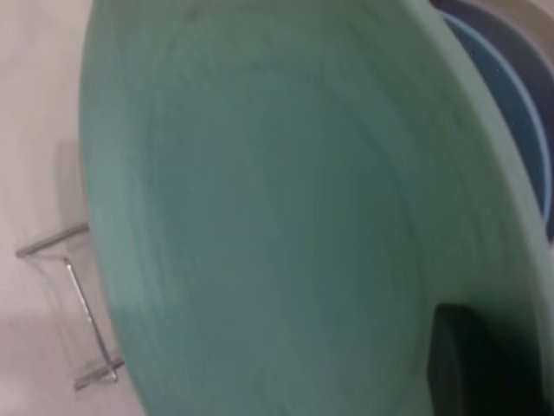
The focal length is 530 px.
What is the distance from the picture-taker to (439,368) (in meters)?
0.117

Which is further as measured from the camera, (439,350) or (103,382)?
(103,382)

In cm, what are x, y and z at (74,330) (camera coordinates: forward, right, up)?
(32.0, -11.9, -7.1)

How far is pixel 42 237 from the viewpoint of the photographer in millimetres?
319

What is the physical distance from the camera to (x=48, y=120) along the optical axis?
0.332 metres

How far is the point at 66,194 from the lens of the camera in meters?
0.330

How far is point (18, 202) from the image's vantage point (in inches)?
12.44

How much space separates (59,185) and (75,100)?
5.7 cm

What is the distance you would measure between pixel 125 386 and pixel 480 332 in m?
0.270

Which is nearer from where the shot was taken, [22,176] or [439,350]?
[439,350]

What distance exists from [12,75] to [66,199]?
8.2 centimetres

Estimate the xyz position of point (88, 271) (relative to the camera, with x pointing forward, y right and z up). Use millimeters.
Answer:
(329, -114, -37)

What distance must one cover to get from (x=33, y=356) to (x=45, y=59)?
18.3 centimetres

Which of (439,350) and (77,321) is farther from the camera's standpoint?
(77,321)

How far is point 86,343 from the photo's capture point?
1.059 feet

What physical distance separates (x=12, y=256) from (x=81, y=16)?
6.45 inches

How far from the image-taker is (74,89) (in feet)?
1.128

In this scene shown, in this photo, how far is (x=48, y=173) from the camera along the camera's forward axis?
0.327 metres

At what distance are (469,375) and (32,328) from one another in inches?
11.01

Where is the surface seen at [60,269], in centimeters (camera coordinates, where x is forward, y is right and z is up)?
(32.2, -12.9, -3.5)

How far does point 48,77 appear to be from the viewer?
337 millimetres
